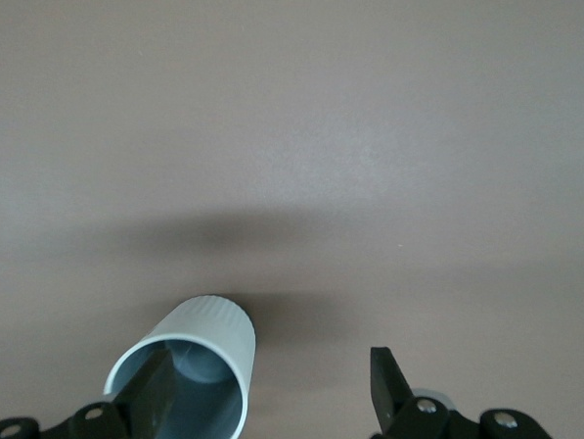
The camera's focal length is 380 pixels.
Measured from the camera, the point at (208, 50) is 12 in away.
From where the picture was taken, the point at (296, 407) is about 13 in away.
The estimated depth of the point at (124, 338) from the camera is 12 in.
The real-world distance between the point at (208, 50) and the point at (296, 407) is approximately 12 in.
